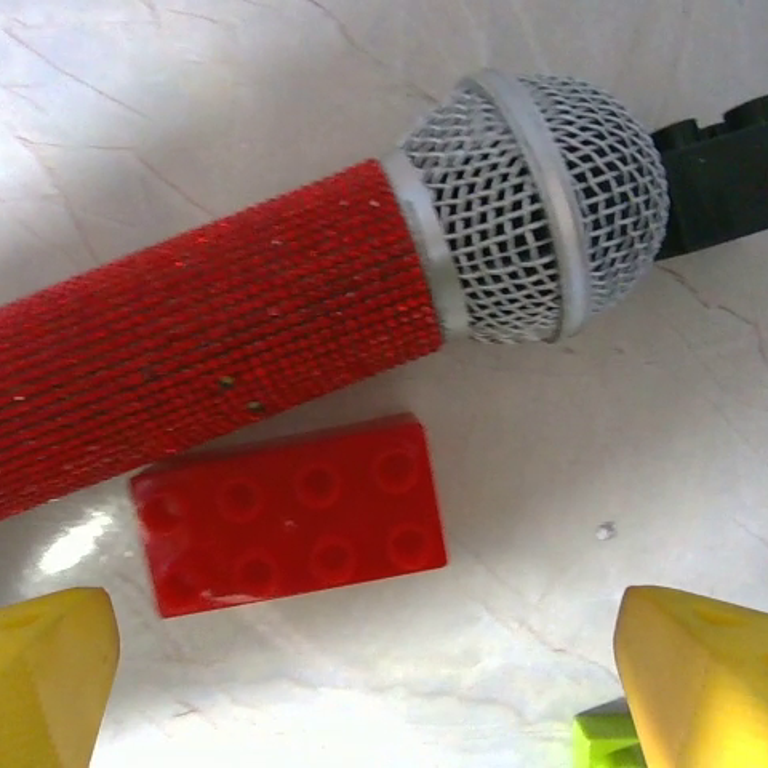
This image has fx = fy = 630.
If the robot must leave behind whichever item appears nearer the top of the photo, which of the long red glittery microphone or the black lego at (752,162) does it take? the long red glittery microphone
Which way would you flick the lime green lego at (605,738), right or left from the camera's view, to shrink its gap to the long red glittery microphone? left
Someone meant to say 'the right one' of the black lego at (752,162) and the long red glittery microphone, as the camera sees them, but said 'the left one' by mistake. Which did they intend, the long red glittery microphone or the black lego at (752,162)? the black lego
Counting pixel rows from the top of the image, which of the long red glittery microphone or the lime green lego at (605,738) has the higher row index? the lime green lego
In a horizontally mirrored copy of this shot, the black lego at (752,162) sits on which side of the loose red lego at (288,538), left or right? left
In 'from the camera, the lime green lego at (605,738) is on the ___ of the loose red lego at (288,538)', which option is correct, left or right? right
